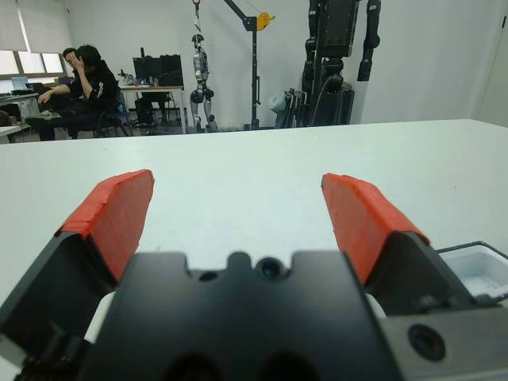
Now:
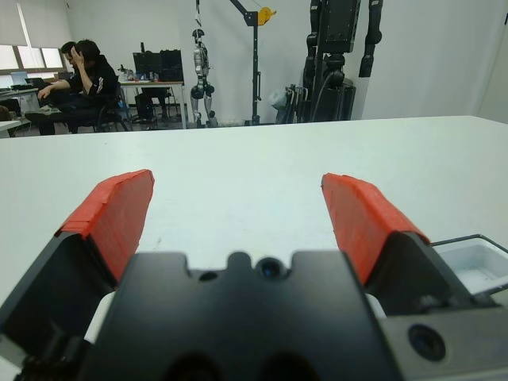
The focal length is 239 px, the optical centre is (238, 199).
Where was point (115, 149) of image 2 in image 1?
[115, 155]
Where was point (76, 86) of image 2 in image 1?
[76, 91]
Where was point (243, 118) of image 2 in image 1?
[242, 122]
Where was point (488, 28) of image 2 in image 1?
[486, 32]
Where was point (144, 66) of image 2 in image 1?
[143, 71]
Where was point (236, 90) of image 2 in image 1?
[236, 95]
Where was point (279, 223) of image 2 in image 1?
[279, 230]
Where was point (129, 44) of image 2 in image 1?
[130, 49]
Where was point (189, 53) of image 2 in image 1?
[188, 58]
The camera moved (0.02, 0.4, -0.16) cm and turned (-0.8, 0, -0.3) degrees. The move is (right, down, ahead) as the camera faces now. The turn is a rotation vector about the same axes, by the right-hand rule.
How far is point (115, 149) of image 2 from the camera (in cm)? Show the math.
Same point in image 1: (115, 155)
Lens distortion: small
Corrected for the turn = (115, 155) rotated by (0.8, 0, 0.3) degrees = (115, 151)
Shift in y = 151 - 149 = 2 px, too small to triangulate
Estimated depth ≈ 52.6 cm
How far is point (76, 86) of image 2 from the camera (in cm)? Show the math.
Same point in image 1: (76, 91)
Lens distortion: small
Corrected for the turn = (76, 91) rotated by (0.8, 0, 0.3) degrees = (76, 86)
Shift in x = 76 - 76 = 0 px, too small to triangulate
Estimated depth ≈ 235.7 cm
